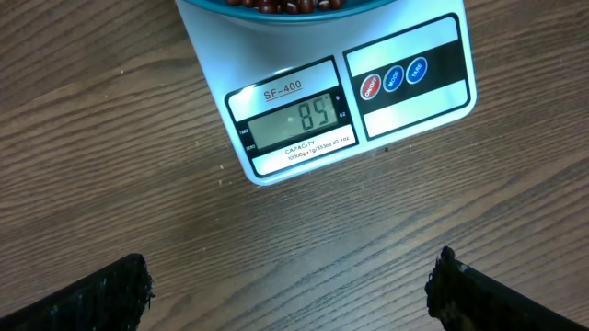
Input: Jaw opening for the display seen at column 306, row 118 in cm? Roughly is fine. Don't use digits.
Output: Two centimetres
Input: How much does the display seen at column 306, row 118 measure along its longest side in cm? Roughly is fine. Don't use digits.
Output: Five centimetres
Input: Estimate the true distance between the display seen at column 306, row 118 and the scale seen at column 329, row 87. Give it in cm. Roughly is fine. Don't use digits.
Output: Two centimetres
